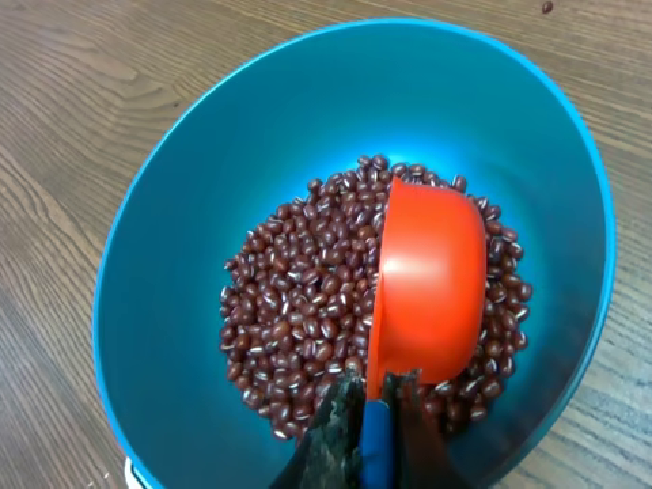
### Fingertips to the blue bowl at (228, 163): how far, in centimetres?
13.8 centimetres

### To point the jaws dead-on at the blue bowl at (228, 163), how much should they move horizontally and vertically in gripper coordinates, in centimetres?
7.0 centimetres left, then 2.2 centimetres up

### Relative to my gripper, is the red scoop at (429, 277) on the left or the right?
right

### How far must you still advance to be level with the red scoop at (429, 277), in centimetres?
2.7 centimetres

